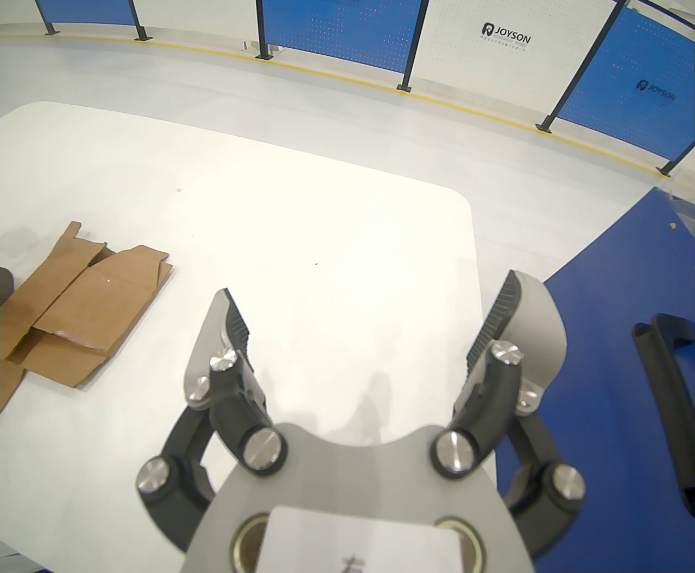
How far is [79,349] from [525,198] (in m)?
2.249

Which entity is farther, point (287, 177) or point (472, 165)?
point (472, 165)

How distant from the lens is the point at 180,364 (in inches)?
9.91

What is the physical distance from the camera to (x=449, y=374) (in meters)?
0.291

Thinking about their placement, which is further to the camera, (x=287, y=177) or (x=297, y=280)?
(x=287, y=177)

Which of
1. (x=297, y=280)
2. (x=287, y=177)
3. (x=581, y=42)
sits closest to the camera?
(x=297, y=280)

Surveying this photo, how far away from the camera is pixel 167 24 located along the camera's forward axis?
2.449 meters

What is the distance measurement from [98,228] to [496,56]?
2.893m

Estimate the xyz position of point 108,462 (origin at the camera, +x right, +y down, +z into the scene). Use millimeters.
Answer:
(-207, 153, 197)

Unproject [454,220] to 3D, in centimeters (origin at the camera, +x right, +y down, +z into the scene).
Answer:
(16.8, -9.7, 44.9)

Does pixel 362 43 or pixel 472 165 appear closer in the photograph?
pixel 472 165

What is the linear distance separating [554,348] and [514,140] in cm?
288.0

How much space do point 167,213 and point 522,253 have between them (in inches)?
66.99

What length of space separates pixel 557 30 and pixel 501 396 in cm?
298.6

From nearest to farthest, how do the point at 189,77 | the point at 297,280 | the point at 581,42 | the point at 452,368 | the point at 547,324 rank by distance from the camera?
the point at 547,324, the point at 452,368, the point at 297,280, the point at 581,42, the point at 189,77

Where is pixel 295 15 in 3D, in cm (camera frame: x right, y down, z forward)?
(-55.6, -235.9, 220.7)

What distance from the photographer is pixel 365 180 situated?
47.7 cm

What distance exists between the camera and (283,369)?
10.47 inches

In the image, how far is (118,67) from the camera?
2094mm

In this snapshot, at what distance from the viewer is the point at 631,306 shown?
0.222 metres

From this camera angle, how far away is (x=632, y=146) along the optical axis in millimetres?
2308

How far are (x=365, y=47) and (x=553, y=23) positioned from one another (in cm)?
147.3

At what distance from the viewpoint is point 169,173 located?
410 mm
